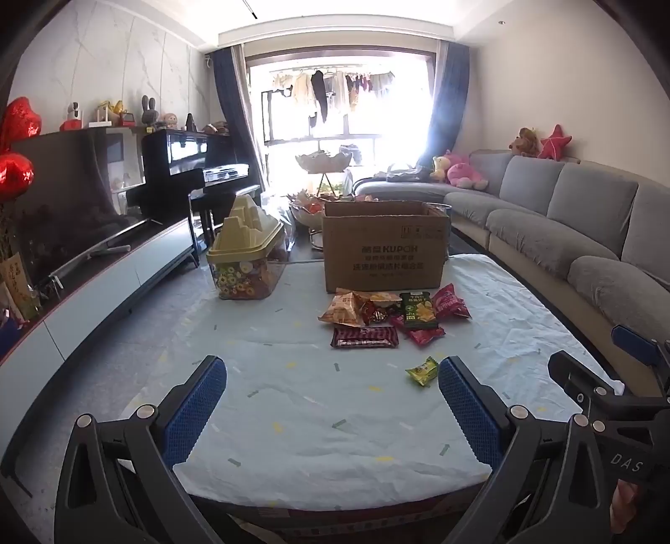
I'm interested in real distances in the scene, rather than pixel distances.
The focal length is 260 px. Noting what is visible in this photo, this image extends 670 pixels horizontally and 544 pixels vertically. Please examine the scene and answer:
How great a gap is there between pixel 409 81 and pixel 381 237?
148.19 inches

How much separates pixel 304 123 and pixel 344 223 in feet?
13.328

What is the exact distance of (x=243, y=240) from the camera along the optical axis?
1.467 feet

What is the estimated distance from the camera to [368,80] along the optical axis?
2.697 metres

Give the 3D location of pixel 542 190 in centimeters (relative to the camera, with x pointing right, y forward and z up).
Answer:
(155.6, 132.5, 69.8)

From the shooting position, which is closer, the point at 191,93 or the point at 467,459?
the point at 467,459

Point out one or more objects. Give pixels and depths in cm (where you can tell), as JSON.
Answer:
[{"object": "grey sofa", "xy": [565, 217]}, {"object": "snacks", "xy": [396, 319], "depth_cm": 38.8}, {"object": "cardboard box", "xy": [385, 247], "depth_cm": 44.8}, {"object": "yellow lid", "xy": [247, 255], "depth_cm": 44.4}, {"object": "dark red bar", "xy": [364, 337], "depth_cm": 35.9}, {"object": "counter", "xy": [293, 419], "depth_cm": 25.1}]

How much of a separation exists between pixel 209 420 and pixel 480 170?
2.887 metres

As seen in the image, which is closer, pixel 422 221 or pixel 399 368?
pixel 399 368

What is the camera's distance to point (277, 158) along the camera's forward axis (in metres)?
3.991

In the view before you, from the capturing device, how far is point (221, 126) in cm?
228.6

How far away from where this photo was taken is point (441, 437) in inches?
8.39

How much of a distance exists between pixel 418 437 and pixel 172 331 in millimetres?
1246

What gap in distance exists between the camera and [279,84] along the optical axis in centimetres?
277.6

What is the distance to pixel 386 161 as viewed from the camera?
13.141 ft

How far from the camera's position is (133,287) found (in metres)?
1.065

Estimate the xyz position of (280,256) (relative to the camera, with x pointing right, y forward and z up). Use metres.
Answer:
(-0.118, 0.586, 0.065)

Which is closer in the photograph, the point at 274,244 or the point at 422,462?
the point at 422,462
